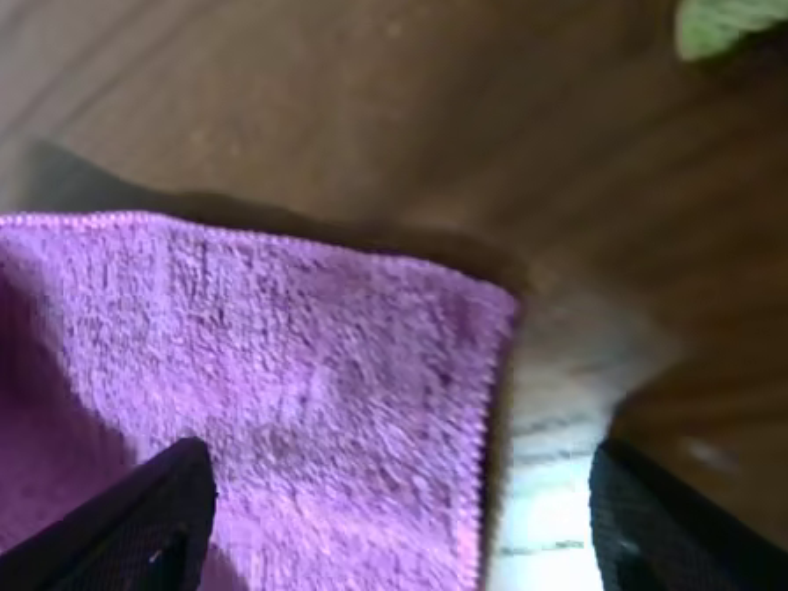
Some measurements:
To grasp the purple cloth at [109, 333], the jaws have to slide left.
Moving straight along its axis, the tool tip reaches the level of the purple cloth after 6 cm.
